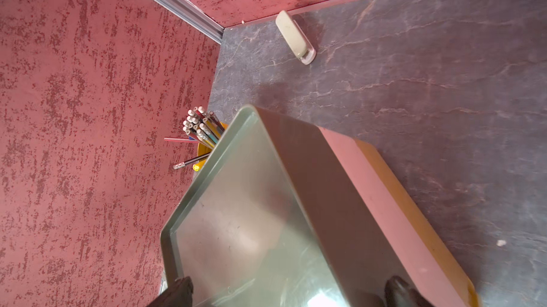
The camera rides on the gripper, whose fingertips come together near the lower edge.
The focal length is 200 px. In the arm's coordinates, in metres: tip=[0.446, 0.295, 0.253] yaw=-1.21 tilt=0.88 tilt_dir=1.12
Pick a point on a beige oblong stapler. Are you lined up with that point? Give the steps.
Beige oblong stapler: at (296, 38)
Spot straight below the gripper: (316, 275)
Gap right in the image ~ -0.132 m
Gap up in the image ~ 0.311 m
Image right, in the arm's axes = (cos(yaw), sin(yaw)) = (cos(-1.21), sin(-1.21)) = (0.353, -0.936)
Image up, in the arm's axes = (-sin(yaw), cos(yaw)) = (0.936, 0.353)
Move = gap right * image right + gap up * image up = -0.132 * (0.353, -0.936) + 0.311 * (0.936, 0.353) = (0.245, 0.233) m
Goal = tip + move = (0.446, 0.295) + (0.245, 0.233) = (0.691, 0.528) m
Length of the move = sqrt(0.245**2 + 0.233**2) = 0.338 m
Lined up (within 0.02 m)? 0.338 >= 0.02, so no
